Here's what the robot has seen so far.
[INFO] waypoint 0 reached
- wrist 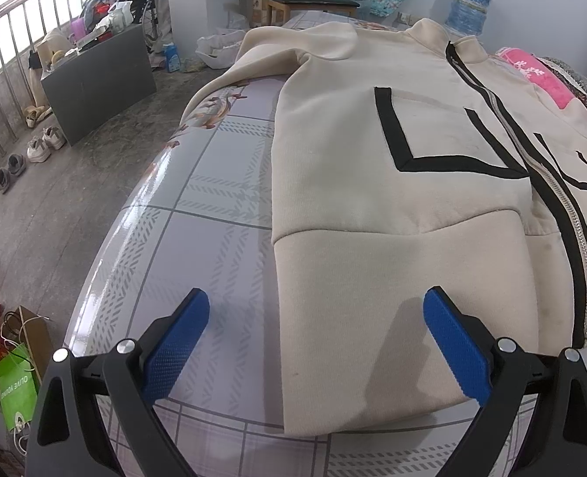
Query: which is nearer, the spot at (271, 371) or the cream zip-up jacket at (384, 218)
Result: The spot at (271, 371).
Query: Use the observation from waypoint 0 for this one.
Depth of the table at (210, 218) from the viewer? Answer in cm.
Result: About 14.5 centimeters.
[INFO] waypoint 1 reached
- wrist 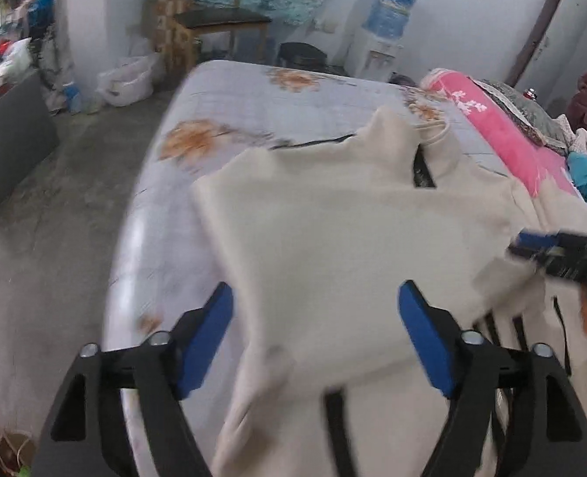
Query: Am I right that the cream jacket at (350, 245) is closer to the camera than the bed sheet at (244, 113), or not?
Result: Yes.
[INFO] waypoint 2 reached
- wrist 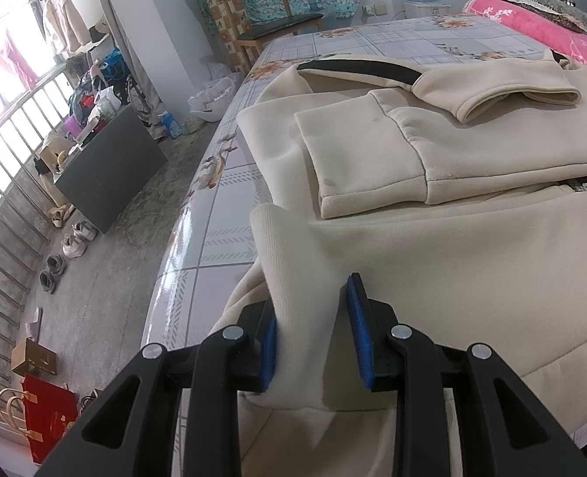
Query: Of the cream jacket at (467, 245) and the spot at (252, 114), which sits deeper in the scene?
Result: The spot at (252, 114).
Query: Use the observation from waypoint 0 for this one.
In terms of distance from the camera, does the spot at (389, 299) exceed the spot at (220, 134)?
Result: No.
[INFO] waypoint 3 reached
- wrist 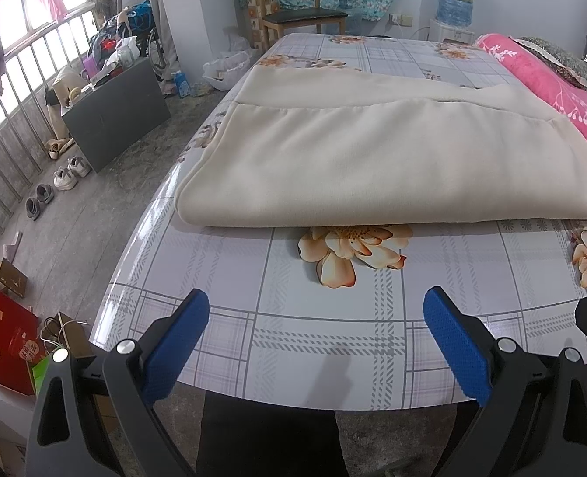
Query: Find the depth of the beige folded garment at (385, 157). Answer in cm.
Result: About 20.0 centimeters.
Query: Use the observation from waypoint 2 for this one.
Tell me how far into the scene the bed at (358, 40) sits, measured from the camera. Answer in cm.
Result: About 39.4 centimeters.
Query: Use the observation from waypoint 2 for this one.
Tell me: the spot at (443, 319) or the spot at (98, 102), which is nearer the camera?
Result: The spot at (443, 319).
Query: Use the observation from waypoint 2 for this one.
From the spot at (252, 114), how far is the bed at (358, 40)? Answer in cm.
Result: About 33.9 centimeters.
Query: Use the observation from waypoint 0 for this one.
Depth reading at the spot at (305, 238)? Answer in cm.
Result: About 12.1 centimeters.
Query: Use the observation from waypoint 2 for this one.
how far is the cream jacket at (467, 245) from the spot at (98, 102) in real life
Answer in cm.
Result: About 156.0 centimeters.
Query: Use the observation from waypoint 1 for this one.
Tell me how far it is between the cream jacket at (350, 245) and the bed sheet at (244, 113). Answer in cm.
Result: About 23.4 centimeters.
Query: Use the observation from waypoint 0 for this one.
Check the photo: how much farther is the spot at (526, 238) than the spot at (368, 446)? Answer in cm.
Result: About 4.0 centimeters.
